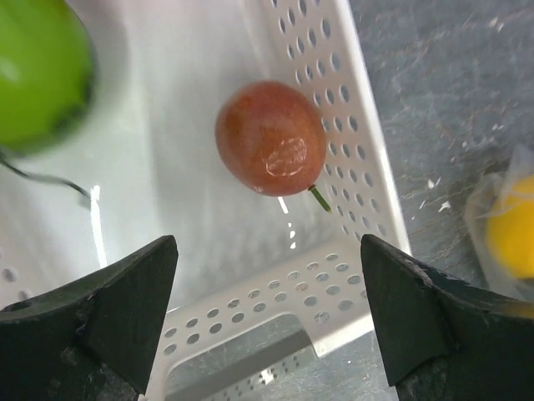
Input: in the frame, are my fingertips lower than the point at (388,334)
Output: No.
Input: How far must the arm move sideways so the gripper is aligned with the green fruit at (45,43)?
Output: Left: 98 mm.
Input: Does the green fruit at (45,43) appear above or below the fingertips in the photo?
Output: Above.
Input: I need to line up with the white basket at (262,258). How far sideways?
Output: Left: 4 mm.
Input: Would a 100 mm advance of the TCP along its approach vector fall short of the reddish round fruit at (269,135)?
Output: No.
